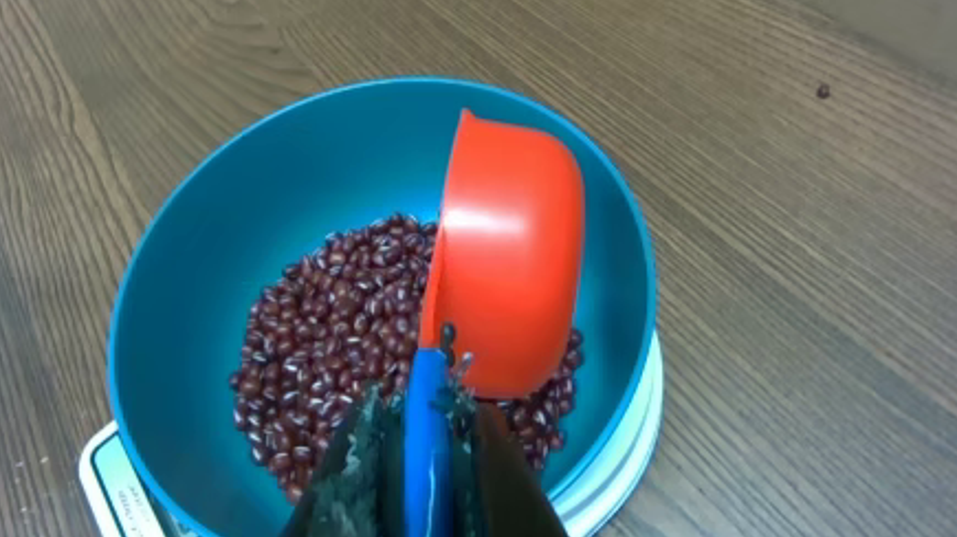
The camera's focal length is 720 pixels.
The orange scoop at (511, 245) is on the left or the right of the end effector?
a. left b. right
b. right
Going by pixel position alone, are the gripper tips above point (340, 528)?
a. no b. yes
b. yes
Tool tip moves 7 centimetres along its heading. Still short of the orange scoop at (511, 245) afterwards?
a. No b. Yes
a. No
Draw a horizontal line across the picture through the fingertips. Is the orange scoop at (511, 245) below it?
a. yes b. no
b. no
